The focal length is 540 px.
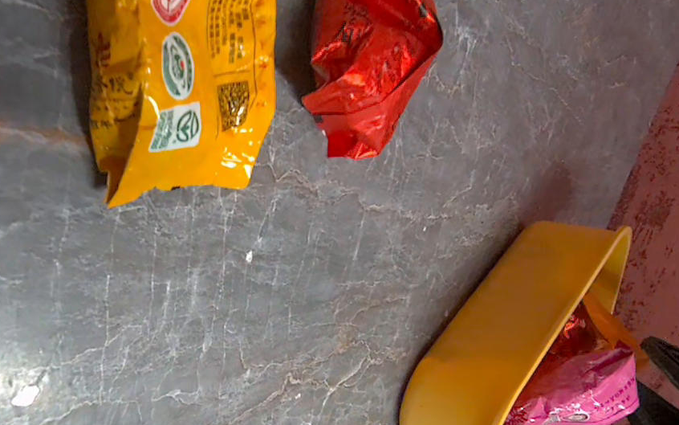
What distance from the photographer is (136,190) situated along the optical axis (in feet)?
0.492

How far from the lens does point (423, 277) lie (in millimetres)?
369

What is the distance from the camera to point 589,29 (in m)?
0.488

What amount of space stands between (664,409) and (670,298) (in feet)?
1.232

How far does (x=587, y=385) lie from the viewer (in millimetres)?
372

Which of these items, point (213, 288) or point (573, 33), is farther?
point (573, 33)

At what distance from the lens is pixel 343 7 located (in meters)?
0.200

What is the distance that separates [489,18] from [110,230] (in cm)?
25.7

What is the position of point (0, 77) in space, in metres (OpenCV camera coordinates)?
(-0.083, -0.032, 0.122)

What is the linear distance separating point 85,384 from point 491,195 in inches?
12.77

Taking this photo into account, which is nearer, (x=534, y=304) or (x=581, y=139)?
(x=534, y=304)

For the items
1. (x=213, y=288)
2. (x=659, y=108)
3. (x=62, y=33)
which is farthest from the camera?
(x=659, y=108)

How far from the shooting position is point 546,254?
1.479ft

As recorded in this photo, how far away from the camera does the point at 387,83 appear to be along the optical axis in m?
0.203

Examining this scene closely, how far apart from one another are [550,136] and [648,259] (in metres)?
0.387

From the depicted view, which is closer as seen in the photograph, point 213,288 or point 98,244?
point 98,244

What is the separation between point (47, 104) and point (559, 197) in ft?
1.654

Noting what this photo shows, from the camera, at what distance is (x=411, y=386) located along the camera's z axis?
0.391 meters

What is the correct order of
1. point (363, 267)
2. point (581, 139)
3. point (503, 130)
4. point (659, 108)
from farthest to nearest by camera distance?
point (659, 108), point (581, 139), point (503, 130), point (363, 267)

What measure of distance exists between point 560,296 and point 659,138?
503 mm

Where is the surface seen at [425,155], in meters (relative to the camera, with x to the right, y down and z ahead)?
(0.042, -0.027, 0.325)

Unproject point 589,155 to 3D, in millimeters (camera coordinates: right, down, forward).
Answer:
(221, -44, 600)

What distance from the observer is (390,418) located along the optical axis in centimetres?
38.7
